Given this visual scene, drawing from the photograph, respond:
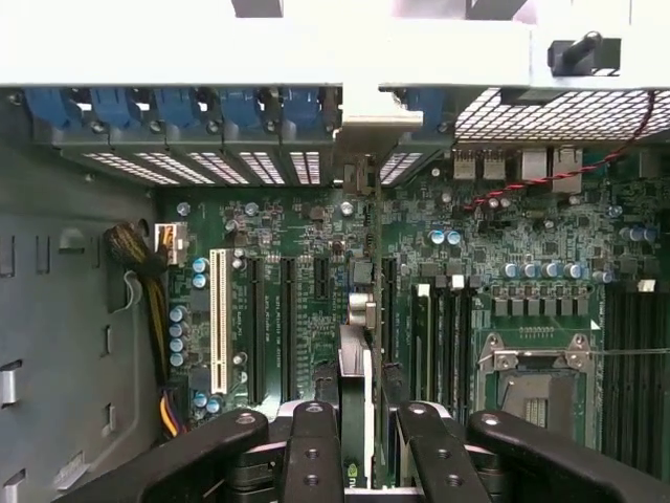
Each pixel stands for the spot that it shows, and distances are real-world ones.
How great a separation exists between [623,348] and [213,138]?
0.270 m

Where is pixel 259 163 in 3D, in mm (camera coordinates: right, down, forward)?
(-33, -41, 183)

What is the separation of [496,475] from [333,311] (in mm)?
167

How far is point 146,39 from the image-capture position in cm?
10.3

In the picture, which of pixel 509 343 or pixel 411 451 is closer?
pixel 411 451

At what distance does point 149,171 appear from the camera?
0.198 m

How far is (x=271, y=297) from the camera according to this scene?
0.839 feet

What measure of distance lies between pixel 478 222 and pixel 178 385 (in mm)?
208

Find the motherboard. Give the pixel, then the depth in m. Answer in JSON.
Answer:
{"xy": [314, 262], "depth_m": 0.249}

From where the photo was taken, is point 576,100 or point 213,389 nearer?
point 576,100

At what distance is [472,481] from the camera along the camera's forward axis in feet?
0.244

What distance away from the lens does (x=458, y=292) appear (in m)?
0.246

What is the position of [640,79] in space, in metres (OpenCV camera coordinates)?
(0.081, -0.047, 0.108)

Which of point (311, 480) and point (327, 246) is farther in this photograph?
point (327, 246)

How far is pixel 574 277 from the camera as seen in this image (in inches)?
9.97

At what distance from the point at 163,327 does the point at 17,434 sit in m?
0.109

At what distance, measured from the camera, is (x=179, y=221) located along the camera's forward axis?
0.254 metres

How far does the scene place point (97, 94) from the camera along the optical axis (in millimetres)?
130

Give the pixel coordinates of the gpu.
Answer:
(356,368)
